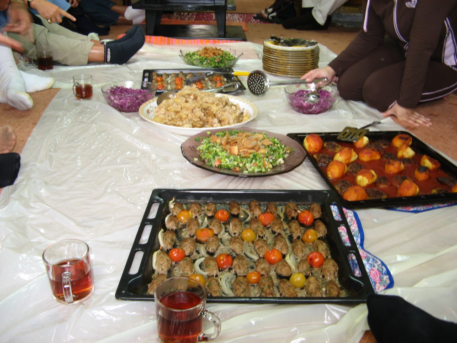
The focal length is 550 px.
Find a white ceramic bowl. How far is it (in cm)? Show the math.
Location: (191, 131)
Endpoints: (144, 119), (257, 112)
Apparent span = √((257 - 144)² + (119 - 112)²) = 113 px
Real span ≈ 37.4 cm
Distance from the camera = focal length × real span / apparent span = 550 × 37.4 / 113 = 182.0 cm
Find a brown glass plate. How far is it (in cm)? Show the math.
Location: (277, 169)
Endpoints: (181, 150), (305, 157)
Apparent span = √((305 - 181)² + (157 - 150)²) = 124 px
Real span ≈ 34.1 cm
Distance from the camera = focal length × real span / apparent span = 550 × 34.1 / 124 = 151.2 cm
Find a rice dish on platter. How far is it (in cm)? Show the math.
Location: (199, 109)
Endpoints: (155, 109), (248, 111)
Apparent span = √((248 - 155)² + (111 - 109)²) = 93 px
Real span ≈ 29.5 cm
Distance from the camera = focal length × real span / apparent span = 550 × 29.5 / 93 = 174.5 cm
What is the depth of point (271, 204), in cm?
133.2
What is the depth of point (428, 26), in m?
1.779
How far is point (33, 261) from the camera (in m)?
1.228
